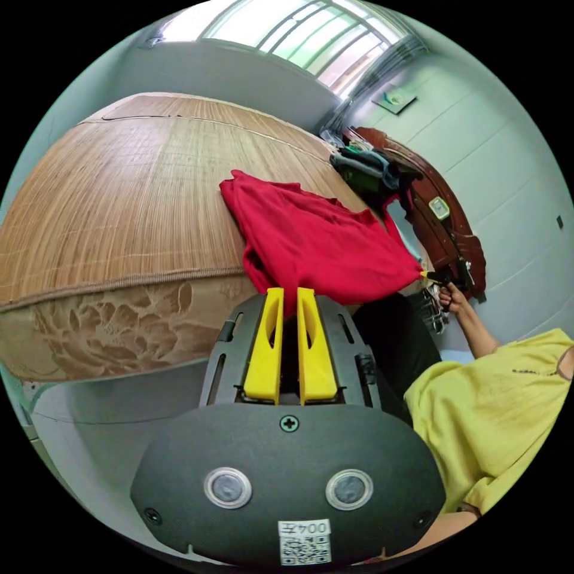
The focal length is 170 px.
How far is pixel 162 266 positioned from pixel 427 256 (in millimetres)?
1677

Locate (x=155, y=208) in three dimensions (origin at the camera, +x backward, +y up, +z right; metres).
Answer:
(-0.239, 0.160, -0.253)

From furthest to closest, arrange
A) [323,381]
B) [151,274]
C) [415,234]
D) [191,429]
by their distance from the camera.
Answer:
1. [415,234]
2. [151,274]
3. [323,381]
4. [191,429]

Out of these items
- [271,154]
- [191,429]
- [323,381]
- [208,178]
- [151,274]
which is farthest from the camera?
[271,154]

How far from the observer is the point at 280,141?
730 mm

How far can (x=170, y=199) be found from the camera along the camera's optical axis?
26.2cm

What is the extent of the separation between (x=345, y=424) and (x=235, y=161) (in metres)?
0.631

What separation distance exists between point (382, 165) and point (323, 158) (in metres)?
0.427

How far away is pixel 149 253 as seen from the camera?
0.209m

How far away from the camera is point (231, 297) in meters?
0.275

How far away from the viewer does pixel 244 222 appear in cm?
29.9

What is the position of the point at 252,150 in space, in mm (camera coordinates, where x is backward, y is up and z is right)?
(-521, 561, -142)

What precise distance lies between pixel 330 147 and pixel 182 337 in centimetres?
208.8

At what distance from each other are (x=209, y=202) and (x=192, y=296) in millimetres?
212

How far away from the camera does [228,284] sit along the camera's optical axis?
0.889ft

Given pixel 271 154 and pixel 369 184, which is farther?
pixel 369 184

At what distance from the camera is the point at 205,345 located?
0.283m

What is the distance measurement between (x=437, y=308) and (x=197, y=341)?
1550 millimetres

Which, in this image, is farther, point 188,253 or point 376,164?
point 376,164

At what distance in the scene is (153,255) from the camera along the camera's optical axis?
213 mm

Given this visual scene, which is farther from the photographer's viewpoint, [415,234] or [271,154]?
[415,234]

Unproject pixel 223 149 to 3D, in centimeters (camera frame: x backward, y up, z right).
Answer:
(-43.0, 49.0, -22.3)

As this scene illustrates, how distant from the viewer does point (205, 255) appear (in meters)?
0.262
